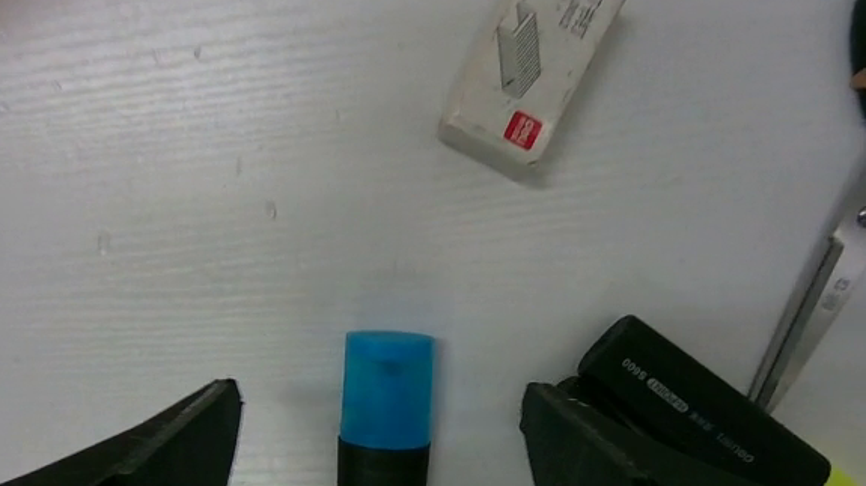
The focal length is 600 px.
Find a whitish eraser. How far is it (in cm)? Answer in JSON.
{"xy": [529, 59], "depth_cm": 15.6}
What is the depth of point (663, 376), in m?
0.17
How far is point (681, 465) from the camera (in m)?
0.09
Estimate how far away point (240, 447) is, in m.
0.19
